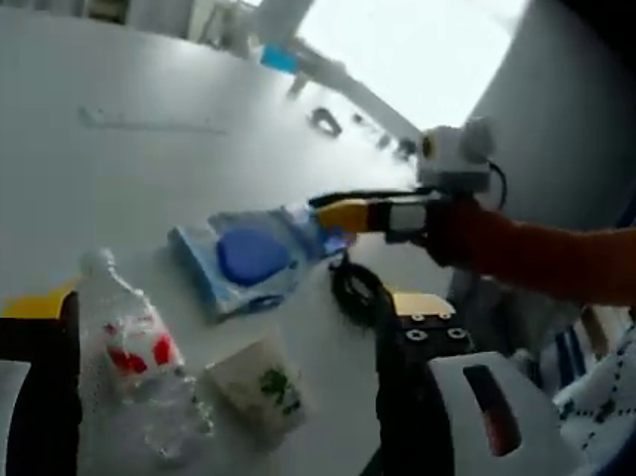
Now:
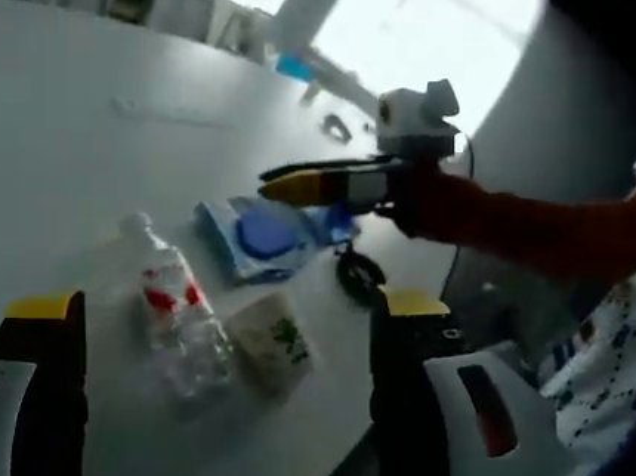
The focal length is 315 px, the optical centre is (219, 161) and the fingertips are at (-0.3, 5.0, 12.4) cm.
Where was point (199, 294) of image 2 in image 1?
[172, 348]
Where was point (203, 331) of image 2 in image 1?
[178, 391]
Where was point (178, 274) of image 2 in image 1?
[145, 327]
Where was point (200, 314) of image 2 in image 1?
[173, 372]
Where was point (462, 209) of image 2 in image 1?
[491, 240]
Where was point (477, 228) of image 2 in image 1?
[502, 258]
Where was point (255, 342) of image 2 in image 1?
[240, 394]
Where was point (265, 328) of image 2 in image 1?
[252, 380]
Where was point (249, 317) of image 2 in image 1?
[233, 367]
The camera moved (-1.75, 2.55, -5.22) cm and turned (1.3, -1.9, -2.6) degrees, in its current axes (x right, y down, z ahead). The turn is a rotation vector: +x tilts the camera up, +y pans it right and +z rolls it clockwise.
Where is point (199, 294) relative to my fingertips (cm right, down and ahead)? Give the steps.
Same point in image 1: (172, 348)
Lens distortion: too large to triangulate
Depth by eye: about 24.1 cm
Right of the camera: about -1.6 cm
Down from the camera: about 10.9 cm
From the fingertips = (right, down, depth) - fingertips = (-1.6, 10.9, 24.1) - (-0.3, 5.0, 12.4) = (-1.3, 5.9, 11.7) cm
Between the fingers? no
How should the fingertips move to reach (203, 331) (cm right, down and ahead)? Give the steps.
Same point in image 1: (178, 391)
Lens distortion: too large to triangulate
Depth by eye: about 25.5 cm
Right of the camera: about -1.4 cm
Down from the camera: about 15.5 cm
From the fingertips = (right, down, depth) - fingertips = (-1.4, 15.5, 25.5) - (-0.3, 5.0, 12.4) = (-1.1, 10.5, 13.1) cm
Between the fingers? no
